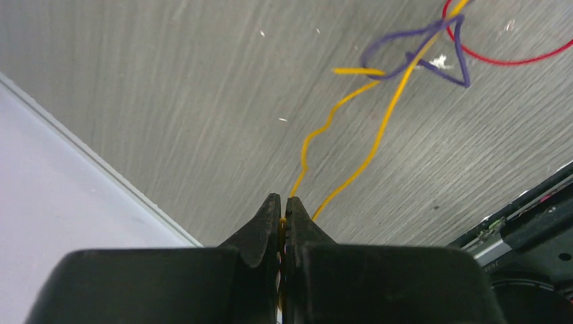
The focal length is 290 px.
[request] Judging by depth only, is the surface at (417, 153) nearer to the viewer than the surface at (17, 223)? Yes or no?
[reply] Yes.
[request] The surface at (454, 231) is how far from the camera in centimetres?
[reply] 22.5 cm.
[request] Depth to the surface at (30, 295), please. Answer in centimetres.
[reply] 34.0 cm.
